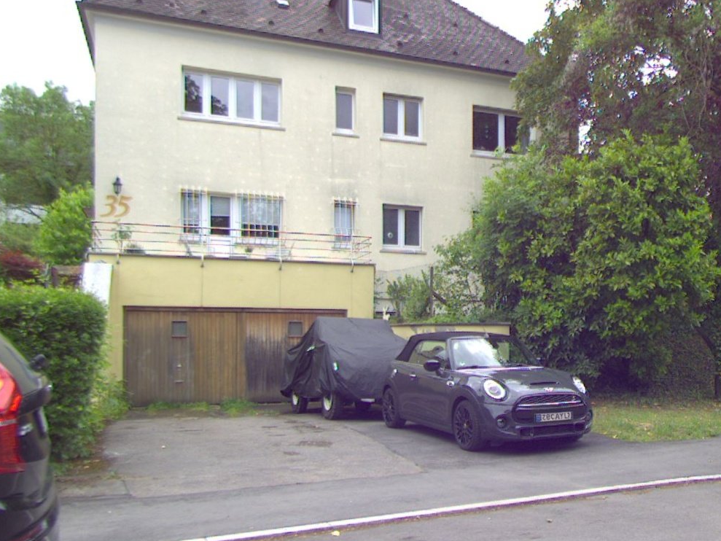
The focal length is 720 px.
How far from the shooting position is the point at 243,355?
54.2ft

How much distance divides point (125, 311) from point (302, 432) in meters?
7.58

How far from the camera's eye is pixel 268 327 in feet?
54.8

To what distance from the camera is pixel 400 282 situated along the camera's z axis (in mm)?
16049

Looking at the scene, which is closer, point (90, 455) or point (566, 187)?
point (90, 455)

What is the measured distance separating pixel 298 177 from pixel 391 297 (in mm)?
4323

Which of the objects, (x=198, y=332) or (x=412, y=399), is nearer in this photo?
(x=412, y=399)

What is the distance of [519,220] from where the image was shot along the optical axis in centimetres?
1242

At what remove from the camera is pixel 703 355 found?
48.6ft

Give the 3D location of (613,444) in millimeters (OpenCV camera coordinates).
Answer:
(3072, 2028, 8302)

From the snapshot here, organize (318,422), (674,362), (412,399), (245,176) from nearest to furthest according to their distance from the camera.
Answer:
(412,399) < (318,422) < (674,362) < (245,176)

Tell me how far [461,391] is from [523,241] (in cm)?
443

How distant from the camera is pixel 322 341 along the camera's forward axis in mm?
12308

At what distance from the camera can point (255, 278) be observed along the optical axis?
1664 cm

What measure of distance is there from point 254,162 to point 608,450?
43.3 feet

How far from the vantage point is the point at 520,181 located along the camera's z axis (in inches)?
493

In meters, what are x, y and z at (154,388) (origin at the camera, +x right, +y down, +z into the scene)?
(-4.33, 2.44, 16.01)

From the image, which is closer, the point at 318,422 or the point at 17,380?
the point at 17,380

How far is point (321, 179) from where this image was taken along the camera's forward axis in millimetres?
19440

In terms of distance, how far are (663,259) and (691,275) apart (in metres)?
0.83

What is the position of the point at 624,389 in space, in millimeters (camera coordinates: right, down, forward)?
(4823, 2077, 12523)

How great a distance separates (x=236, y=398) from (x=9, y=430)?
42.4ft

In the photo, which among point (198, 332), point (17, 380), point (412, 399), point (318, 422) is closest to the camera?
point (17, 380)
